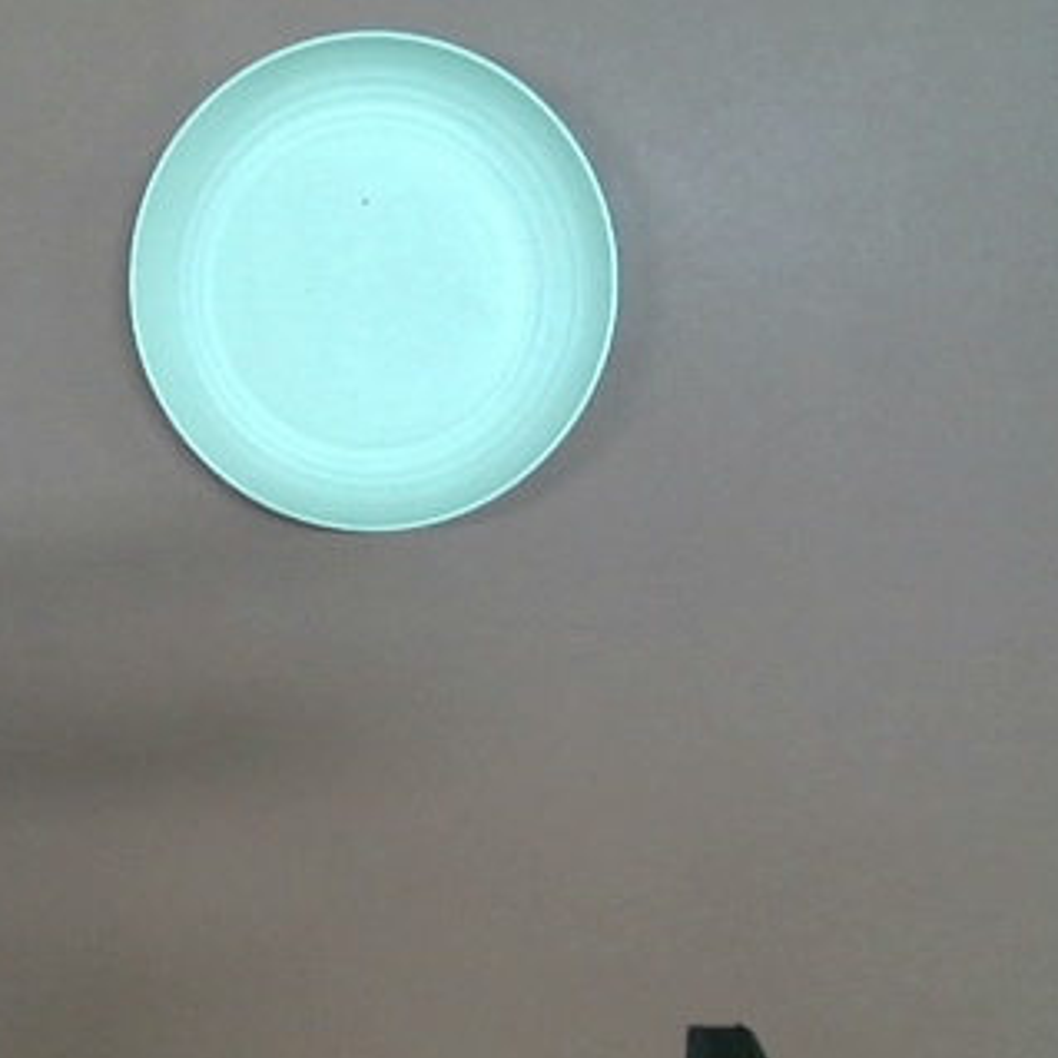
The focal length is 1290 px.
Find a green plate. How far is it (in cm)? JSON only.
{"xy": [373, 283], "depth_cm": 61.0}
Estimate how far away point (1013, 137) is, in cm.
59.2
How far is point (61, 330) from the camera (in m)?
0.620
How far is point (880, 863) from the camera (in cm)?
66.2
